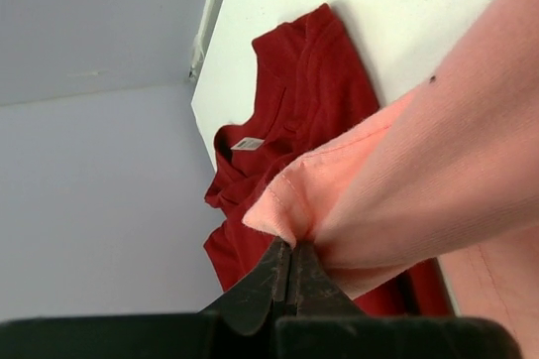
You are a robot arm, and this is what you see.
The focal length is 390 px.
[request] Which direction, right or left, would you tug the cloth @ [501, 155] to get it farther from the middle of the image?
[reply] right
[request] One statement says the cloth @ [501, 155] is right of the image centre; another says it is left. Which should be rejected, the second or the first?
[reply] the second
